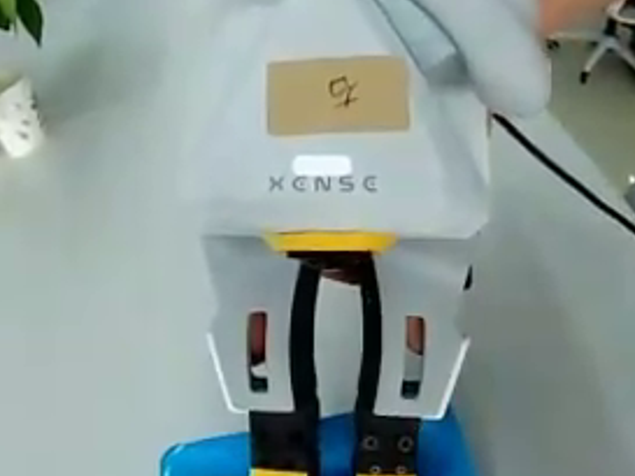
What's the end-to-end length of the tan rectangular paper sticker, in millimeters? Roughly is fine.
Somewhere around 25 mm.
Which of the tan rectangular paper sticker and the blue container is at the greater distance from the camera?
The blue container is more distant.
